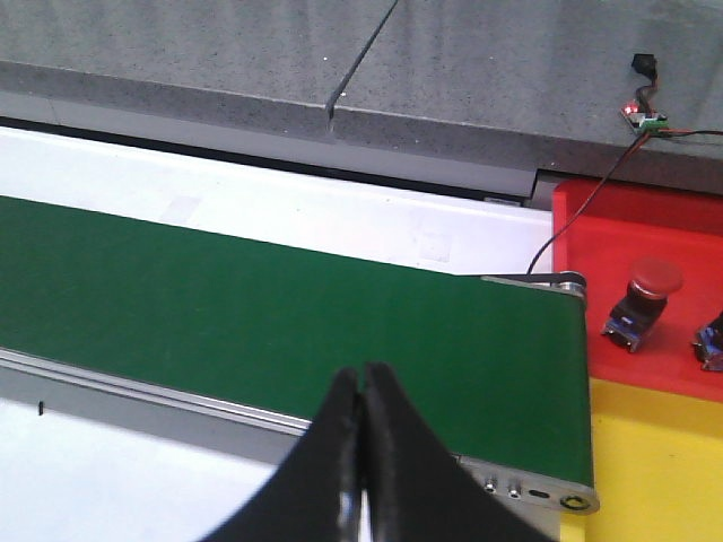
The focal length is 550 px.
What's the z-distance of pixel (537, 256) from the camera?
About 51.6cm from the camera.

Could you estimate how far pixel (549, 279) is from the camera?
Maybe 43.6cm.

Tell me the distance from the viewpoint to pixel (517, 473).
I'd say 32.0cm.

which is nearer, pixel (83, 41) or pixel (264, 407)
It's pixel (264, 407).

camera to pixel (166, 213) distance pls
It's 59.6cm away.

